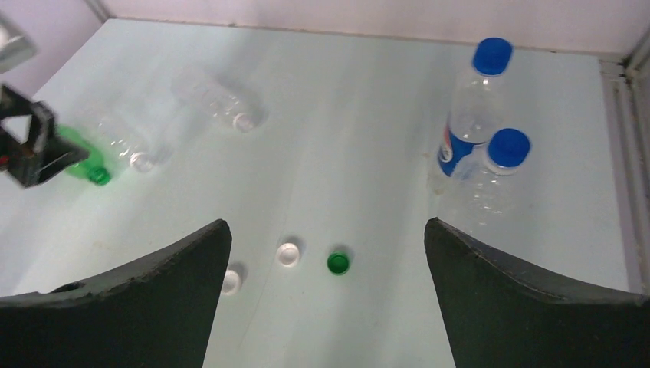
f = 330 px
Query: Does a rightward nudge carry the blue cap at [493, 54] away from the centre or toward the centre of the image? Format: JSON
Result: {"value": "away from the centre"}
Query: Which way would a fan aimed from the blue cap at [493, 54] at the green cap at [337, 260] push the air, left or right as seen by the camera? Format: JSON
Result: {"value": "left"}
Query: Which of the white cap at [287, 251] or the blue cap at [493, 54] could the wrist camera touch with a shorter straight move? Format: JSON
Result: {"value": "the blue cap"}
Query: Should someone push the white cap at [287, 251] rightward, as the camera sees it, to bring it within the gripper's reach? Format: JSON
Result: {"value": "yes"}
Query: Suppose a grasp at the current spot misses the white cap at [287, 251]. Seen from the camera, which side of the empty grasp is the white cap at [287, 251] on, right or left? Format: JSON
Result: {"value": "left"}
